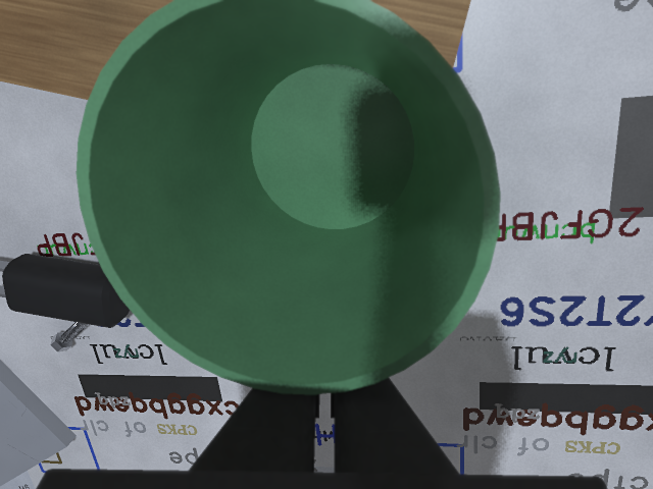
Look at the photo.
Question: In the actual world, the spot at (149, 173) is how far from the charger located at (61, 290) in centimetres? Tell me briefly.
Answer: approx 9.9 cm

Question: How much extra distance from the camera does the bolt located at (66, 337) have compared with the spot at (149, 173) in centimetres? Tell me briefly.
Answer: by 9.5 cm

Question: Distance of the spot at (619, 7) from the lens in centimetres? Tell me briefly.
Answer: Estimated at 14.4 cm.

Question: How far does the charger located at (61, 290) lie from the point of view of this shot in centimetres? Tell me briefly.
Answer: 19.5 cm from the camera.

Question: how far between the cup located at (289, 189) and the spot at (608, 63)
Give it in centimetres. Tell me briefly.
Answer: approx 11.1 cm

